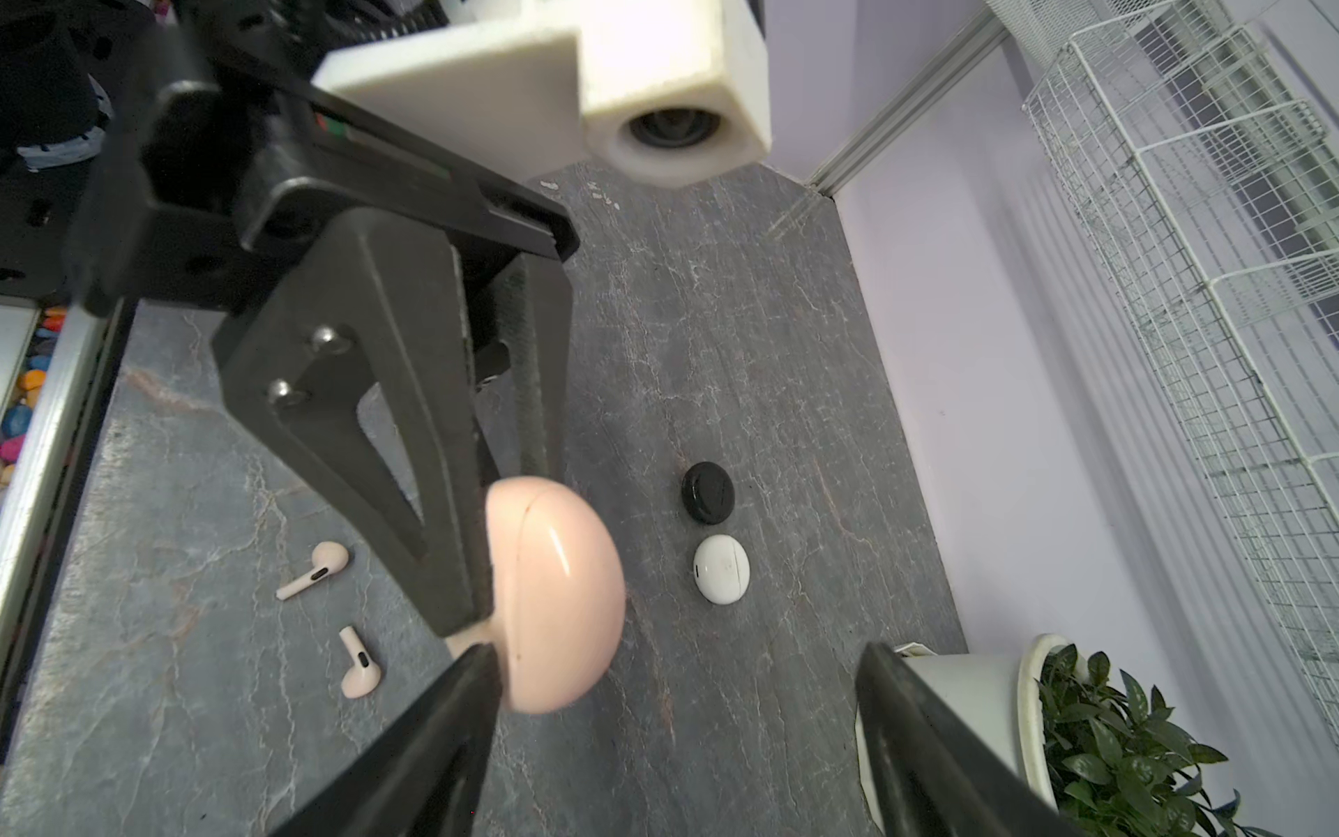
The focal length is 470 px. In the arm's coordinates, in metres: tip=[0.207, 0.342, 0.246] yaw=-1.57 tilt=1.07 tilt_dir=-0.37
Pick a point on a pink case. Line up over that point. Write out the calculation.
Pink case: pixel (558, 593)
Where the gripper would land: (451, 673)
Error right in the picture ≈ -0.024 m (measured in the arm's xy plane; from this camera angle, the point appears right of the landing spot)
Error up in the picture ≈ 0.013 m
Picture right, in the arm's axes = (cos(yaw), sin(yaw)) = (cos(-1.57), sin(-1.57)) = (0.001, -1.000)
Picture up, in the arm's axes = (-sin(yaw), cos(yaw)) = (1.000, 0.001)
Move = error right × picture right + error up × picture up = -0.024 × (0.001, -1.000) + 0.013 × (1.000, 0.001) = (0.013, 0.024) m
New position = tip + move = (0.207, 0.342) + (0.013, 0.024) = (0.220, 0.366) m
Distance to move = √(0.013² + 0.024²) = 0.027 m
Lined up already (within 0.02 m)? 0.027 ≥ 0.02, so no
